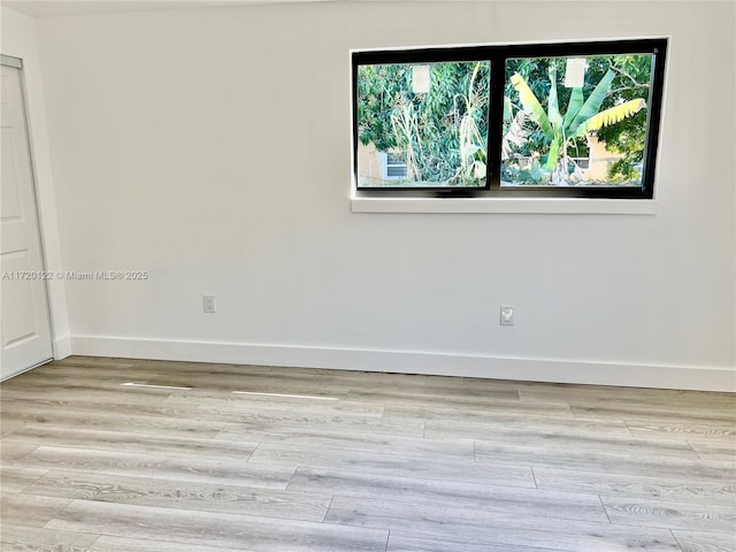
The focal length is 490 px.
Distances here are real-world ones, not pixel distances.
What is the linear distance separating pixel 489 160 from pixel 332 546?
7.42 feet

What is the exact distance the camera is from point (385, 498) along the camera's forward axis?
195 centimetres

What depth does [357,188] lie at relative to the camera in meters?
3.14

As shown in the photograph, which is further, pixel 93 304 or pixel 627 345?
pixel 93 304

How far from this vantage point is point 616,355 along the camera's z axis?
2.99 metres

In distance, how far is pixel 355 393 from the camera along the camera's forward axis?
114 inches

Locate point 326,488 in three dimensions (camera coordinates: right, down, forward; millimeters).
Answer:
(-171, 866, 2012)

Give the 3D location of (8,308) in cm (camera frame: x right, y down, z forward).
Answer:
(-230, 21, 316)

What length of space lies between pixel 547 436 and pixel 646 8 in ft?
7.63

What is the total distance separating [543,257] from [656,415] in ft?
3.41

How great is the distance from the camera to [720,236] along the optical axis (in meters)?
2.79

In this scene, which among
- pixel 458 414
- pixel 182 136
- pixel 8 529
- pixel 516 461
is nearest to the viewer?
pixel 8 529

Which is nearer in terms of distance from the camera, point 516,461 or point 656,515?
point 656,515

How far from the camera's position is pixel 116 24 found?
3.12m

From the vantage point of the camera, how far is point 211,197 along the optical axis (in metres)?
3.21

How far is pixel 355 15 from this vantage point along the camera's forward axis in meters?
2.88

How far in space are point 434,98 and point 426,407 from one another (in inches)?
72.4

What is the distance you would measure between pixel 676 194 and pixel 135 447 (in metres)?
3.15

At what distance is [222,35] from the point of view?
9.93ft

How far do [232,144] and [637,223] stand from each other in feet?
8.17

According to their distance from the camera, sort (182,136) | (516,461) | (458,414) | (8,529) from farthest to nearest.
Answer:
(182,136) → (458,414) → (516,461) → (8,529)

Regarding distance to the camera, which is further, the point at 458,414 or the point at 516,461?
the point at 458,414

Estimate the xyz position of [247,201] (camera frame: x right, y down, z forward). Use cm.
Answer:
(-77, -48, 318)
